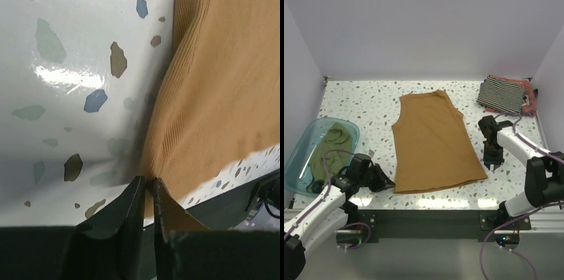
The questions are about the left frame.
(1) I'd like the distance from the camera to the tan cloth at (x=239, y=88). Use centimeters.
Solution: 21.1 centimeters or so.
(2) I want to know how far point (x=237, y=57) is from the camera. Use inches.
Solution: The depth is 7.2 inches.
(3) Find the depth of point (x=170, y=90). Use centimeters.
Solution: 14.5 centimeters, roughly.
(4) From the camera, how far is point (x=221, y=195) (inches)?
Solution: About 13.3 inches from the camera.
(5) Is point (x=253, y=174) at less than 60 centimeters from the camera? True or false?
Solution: True.
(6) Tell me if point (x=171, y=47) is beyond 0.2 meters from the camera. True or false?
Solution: False.
